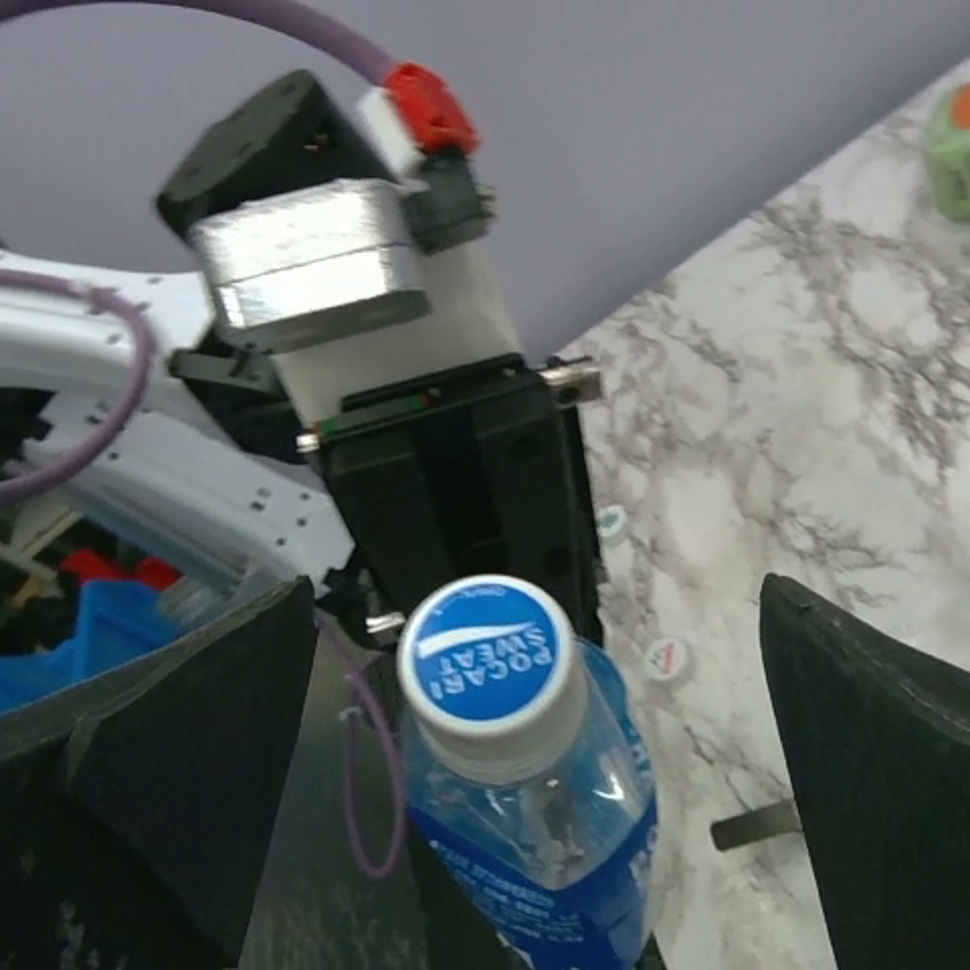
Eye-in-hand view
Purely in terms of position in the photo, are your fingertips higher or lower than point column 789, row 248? The fingertips are lower in the photo.
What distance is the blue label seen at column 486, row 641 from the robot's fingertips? The blue label seen at column 486, row 641 lies roughly 0.019 meters from the fingertips.
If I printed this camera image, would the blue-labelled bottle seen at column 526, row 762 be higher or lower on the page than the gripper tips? The blue-labelled bottle seen at column 526, row 762 is lower in the camera image.
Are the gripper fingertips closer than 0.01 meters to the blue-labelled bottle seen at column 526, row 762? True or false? false
